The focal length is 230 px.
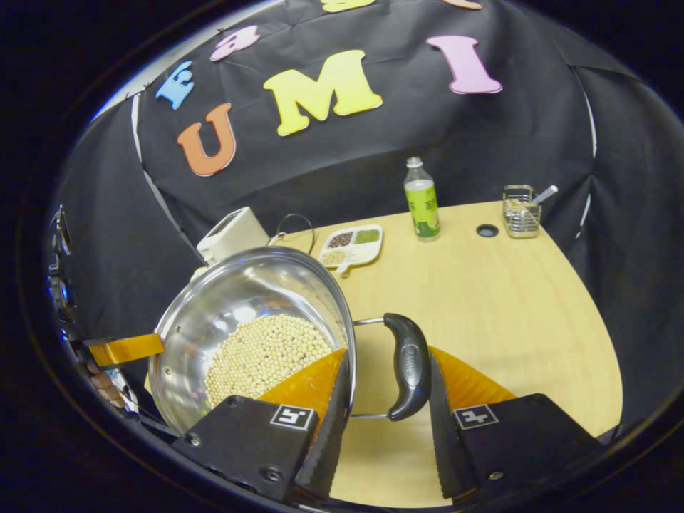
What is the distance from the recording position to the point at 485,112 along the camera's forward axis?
46.5 centimetres

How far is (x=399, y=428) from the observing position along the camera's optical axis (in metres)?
0.211

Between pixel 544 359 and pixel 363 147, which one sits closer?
pixel 544 359

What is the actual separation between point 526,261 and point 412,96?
607 millimetres

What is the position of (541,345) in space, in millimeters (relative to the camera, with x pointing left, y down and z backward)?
(-280, 148, -213)

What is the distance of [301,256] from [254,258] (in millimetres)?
73

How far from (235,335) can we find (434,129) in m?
0.750

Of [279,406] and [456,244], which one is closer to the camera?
[279,406]

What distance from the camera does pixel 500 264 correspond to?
369mm

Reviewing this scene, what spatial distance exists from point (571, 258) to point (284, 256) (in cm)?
119.6

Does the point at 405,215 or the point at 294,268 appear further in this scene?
the point at 405,215

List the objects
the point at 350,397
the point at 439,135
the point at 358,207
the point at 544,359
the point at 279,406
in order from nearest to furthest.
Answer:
the point at 279,406 < the point at 350,397 < the point at 544,359 < the point at 439,135 < the point at 358,207

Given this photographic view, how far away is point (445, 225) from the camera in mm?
540

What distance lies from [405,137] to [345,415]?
746mm

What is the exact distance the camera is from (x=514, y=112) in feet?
1.385

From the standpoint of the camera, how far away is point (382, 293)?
0.435 m

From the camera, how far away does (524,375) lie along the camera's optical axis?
0.635ft

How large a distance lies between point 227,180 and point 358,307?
30.20 inches

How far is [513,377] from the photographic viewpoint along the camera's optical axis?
0.201m

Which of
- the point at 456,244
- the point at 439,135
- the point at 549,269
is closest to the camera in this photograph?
the point at 549,269

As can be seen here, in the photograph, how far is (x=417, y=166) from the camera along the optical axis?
41.1cm

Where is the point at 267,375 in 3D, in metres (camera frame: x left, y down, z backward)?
(0.079, 0.129, -0.190)

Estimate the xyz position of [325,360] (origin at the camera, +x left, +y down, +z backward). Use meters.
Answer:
(0.012, 0.067, -0.121)
